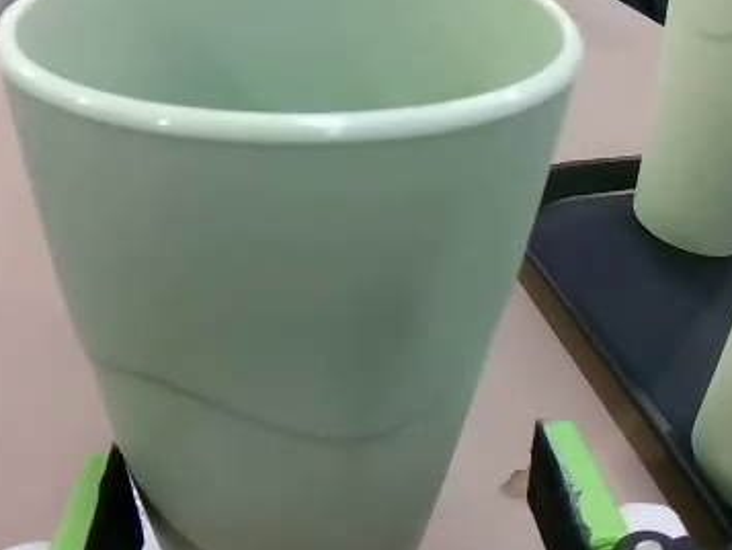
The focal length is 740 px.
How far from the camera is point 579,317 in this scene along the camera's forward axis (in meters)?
0.276

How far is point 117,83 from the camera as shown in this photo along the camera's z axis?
127 mm

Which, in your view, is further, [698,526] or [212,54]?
[698,526]

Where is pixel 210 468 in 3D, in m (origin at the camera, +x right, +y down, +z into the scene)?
(-0.024, 0.030, 0.111)

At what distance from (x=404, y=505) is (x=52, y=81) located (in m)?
0.094

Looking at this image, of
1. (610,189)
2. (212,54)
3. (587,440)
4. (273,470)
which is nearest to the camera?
(273,470)

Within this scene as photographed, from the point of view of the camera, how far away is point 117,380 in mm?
106

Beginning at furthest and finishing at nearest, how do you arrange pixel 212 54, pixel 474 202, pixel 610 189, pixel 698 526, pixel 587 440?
pixel 610 189
pixel 587 440
pixel 698 526
pixel 212 54
pixel 474 202

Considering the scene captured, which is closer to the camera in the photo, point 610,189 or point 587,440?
point 587,440

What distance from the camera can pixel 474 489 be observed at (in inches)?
8.95

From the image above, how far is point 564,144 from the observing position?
416 millimetres

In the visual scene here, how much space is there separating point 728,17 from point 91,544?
0.920 feet

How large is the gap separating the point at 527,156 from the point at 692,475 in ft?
0.574

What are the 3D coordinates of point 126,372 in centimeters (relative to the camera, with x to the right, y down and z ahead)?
(-3.4, 1.4, 10.2)

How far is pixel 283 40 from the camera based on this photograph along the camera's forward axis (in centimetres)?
14.6

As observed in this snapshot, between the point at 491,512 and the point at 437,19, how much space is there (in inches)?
5.96

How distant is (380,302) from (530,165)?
2.5cm

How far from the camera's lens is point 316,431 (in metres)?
0.104

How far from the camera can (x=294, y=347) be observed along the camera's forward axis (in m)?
0.091

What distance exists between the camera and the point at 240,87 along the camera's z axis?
0.148 metres

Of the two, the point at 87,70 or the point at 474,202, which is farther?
the point at 87,70

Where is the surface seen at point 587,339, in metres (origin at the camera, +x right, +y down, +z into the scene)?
(0.082, 0.025, 0.269)

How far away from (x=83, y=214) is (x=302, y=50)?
77mm
